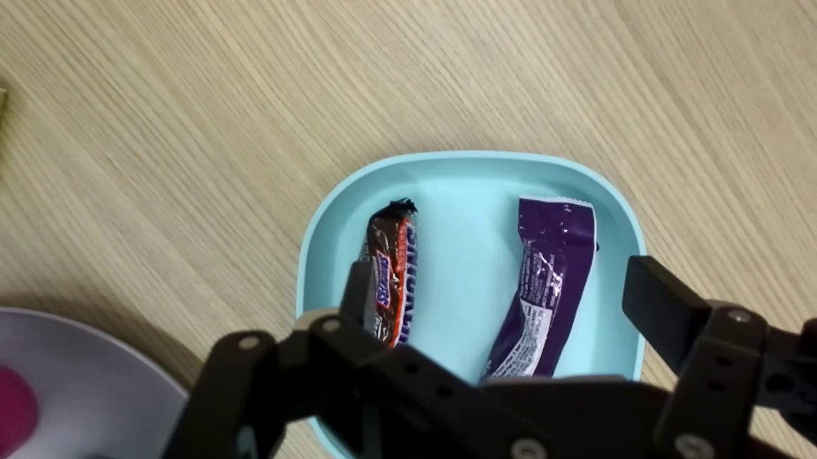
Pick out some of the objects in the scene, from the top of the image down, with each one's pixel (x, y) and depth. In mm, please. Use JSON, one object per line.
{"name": "purple candy wrapper", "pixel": [558, 236], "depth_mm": 253}
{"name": "brown snickers bar", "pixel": [390, 244], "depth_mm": 247}
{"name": "light blue tray", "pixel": [470, 248], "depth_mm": 271}
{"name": "gray plate", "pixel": [97, 396], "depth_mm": 269}
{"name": "pink round object", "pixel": [18, 414], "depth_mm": 257}

